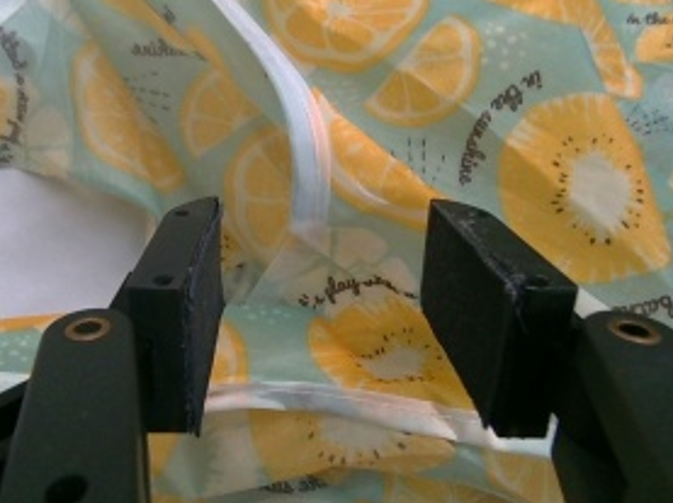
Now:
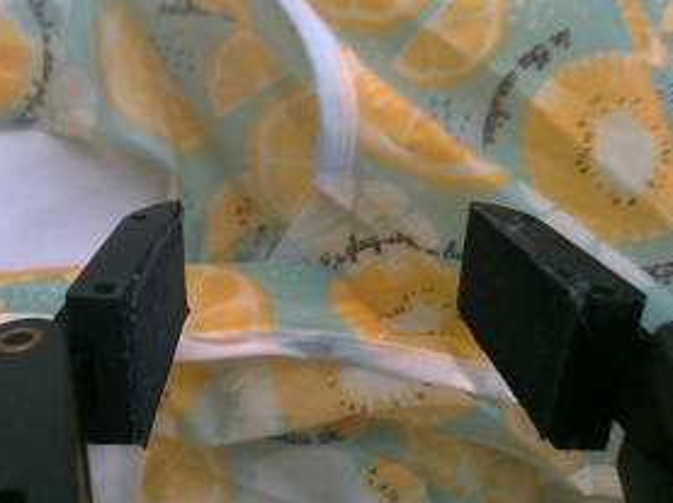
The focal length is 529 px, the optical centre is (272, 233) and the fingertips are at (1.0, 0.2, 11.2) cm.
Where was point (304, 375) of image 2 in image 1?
[283, 425]
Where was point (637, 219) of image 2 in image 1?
[614, 259]
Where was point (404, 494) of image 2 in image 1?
out of view
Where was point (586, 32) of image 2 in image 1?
[558, 73]
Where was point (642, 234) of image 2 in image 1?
[619, 273]
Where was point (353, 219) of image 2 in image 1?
[330, 262]
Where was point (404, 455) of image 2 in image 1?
[388, 499]
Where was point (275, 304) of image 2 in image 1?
[252, 353]
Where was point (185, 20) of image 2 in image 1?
[159, 61]
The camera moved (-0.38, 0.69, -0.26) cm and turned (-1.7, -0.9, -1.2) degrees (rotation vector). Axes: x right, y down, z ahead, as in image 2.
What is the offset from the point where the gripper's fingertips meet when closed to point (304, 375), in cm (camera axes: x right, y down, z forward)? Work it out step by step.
In image 1: (283, 425)
Lens distortion: small
With the camera's turn undone = (283, 425) rotated by (1.7, 0.9, 1.2) degrees = (287, 408)
Parallax in y = 408 - 375 = 33 px
Pixels from centre = 408 - 233 = 175 px
Depth = (focal length * move down - pixels from centre * move ahead) / parallax = (529 * 0.69 - 175 * (-0.26)) / 33 = (365.01 - (-45.5)) / 33 = 410.51 / 33 = 12.4 cm
Right of the camera = (x - centre x) * depth / focal length = (304 - 272) * 12.4 / 529 = 0.8 cm
Down from the camera = (y - centre y) * depth / focal length = (375 - 233) * 12.4 / 529 = 3.3 cm
Offset = (right, down, depth) - fingertips = (0.8, 3.3, 12.4) - (1.0, 0.2, 11.2) = (-0.2, 3.1, 1.2) cm
Between the fingers? no
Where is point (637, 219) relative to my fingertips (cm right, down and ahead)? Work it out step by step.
In image 1: (614, 259)
Lens distortion: small
With the camera's turn undone = (614, 259) rotated by (1.7, 0.9, 1.2) degrees = (625, 251)
Parallax in y = 251 - 219 = 32 px
Pixels from centre = 251 - 233 = 18 px
Depth = (focal length * move down - pixels from centre * move ahead) / parallax = (529 * 0.69 - 18 * (-0.26)) / 32 = (365.01 - (-4.68)) / 32 = 369.69 / 32 = 11.6 cm
Right of the camera = (x - centre x) * depth / focal length = (637 - 272) * 11.6 / 529 = 8.0 cm
Down from the camera = (y - centre y) * depth / focal length = (219 - 233) * 11.6 / 529 = -0.3 cm
Offset = (right, down, depth) - fingertips = (8.0, -0.3, 11.6) - (1.0, 0.2, 11.2) = (7.0, -0.5, 0.4) cm
Between the fingers? no
